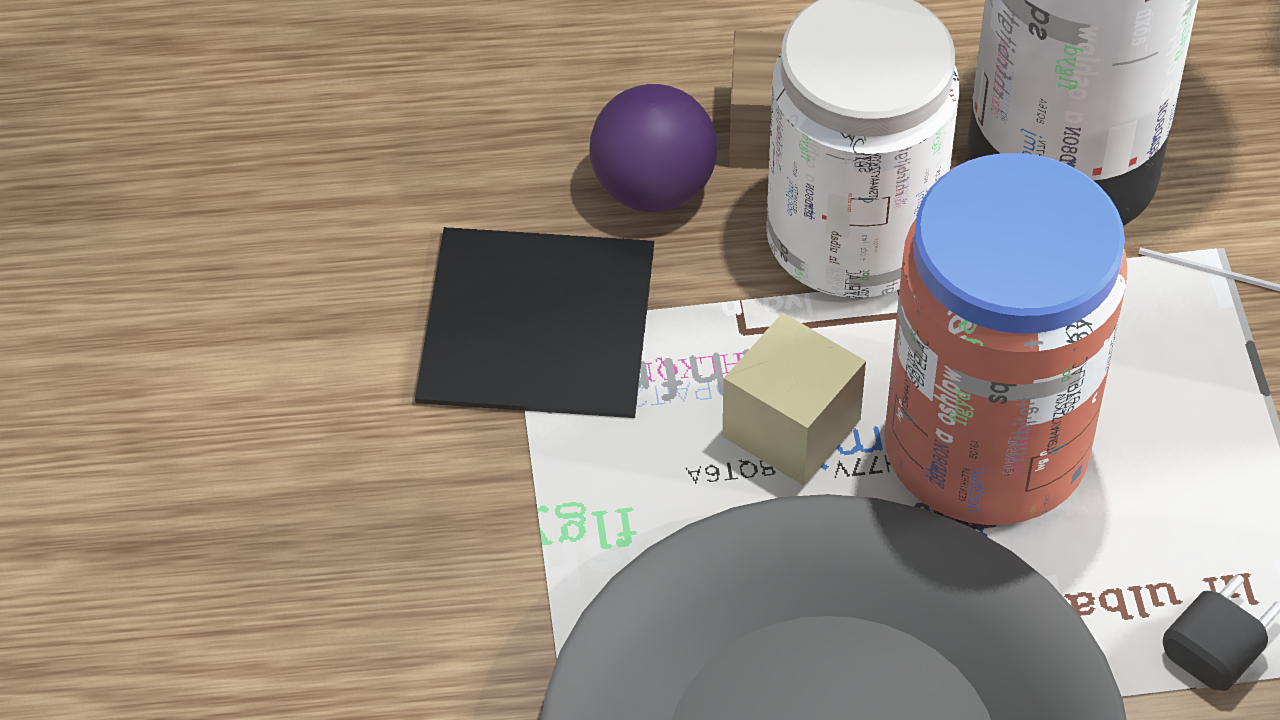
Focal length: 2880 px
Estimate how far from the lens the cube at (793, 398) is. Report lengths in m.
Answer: around 1.18 m
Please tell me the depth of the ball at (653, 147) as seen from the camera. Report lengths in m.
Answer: around 1.25 m
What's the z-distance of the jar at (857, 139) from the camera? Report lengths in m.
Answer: around 1.17 m
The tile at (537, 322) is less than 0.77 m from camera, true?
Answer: no
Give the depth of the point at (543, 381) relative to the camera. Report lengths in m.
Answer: around 1.23 m
